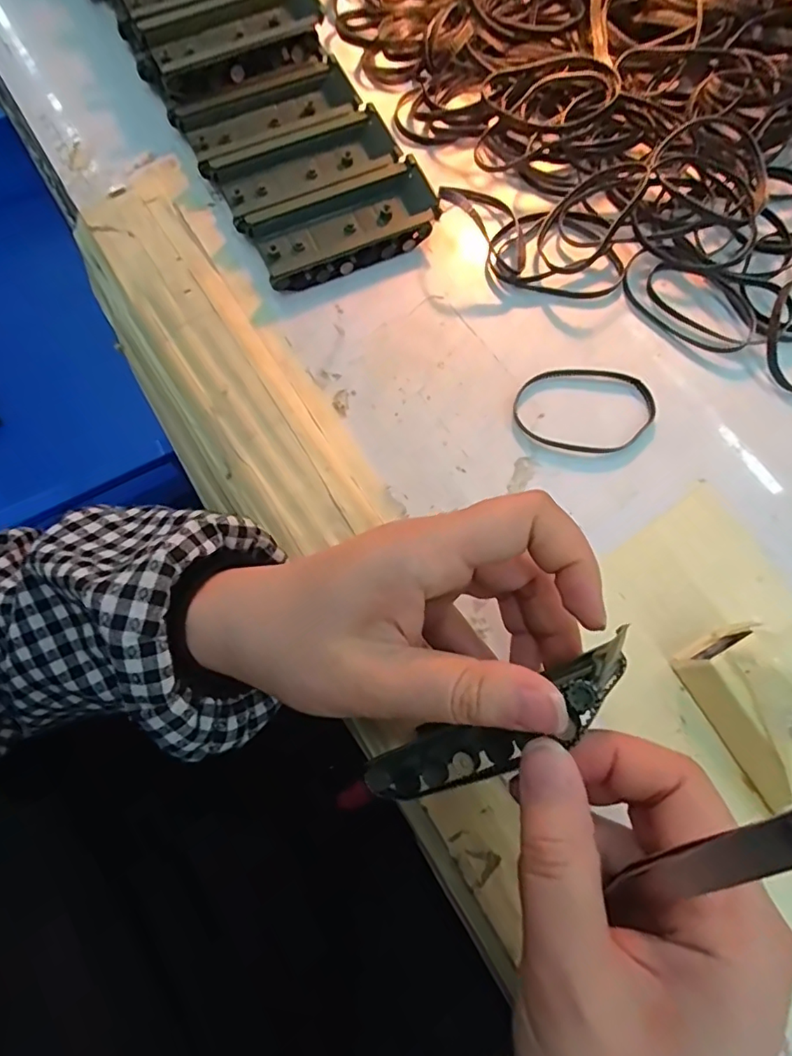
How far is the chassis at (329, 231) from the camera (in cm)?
29.9
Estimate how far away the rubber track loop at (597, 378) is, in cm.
27.9
